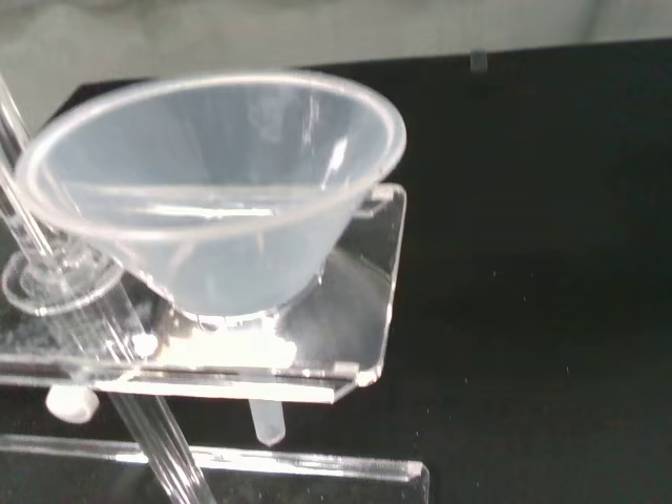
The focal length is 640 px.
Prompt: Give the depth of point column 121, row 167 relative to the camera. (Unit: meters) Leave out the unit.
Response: 0.175

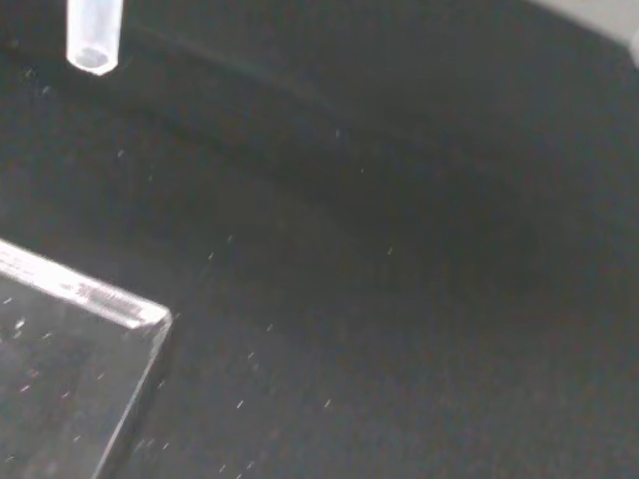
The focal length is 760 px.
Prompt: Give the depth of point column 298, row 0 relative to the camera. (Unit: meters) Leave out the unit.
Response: 0.520

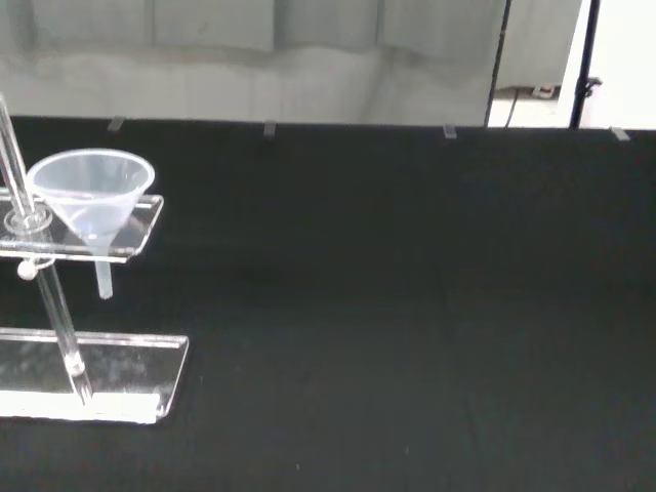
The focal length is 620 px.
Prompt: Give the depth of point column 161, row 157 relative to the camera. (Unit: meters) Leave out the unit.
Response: 0.941

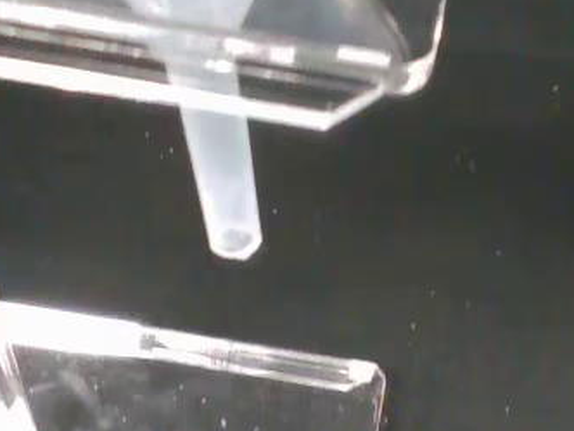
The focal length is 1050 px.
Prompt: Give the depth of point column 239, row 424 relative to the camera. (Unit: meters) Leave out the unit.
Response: 0.310

